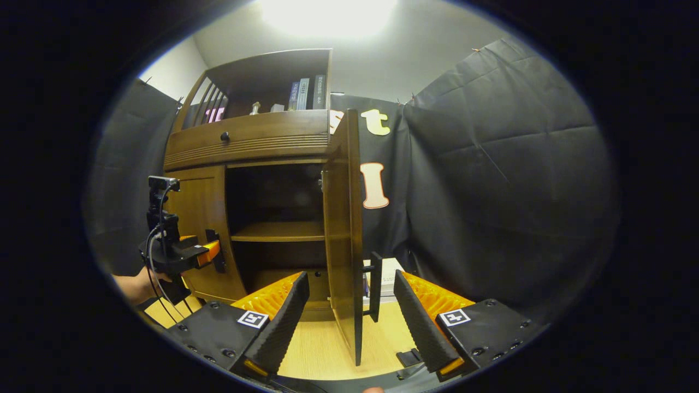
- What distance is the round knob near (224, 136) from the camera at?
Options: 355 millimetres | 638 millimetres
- 355 millimetres
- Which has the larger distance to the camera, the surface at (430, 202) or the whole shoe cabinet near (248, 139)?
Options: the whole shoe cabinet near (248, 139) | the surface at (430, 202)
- the surface at (430, 202)
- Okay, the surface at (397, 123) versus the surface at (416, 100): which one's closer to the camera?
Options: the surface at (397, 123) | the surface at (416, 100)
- the surface at (416, 100)
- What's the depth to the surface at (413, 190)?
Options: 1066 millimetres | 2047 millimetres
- 1066 millimetres
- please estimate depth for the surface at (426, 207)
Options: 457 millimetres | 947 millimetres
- 947 millimetres
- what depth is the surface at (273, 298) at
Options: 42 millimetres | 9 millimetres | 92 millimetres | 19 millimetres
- 92 millimetres
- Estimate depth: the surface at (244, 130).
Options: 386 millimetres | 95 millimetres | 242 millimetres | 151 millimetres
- 386 millimetres
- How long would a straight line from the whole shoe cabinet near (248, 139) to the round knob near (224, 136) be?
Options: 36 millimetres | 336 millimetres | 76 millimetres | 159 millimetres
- 76 millimetres
